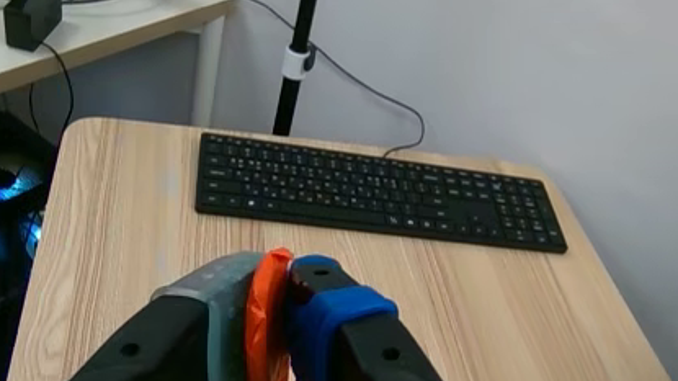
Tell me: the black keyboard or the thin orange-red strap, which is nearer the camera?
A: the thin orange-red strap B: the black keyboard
A
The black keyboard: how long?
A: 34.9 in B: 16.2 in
B
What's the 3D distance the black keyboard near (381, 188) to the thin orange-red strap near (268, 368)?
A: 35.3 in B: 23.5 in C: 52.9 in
B
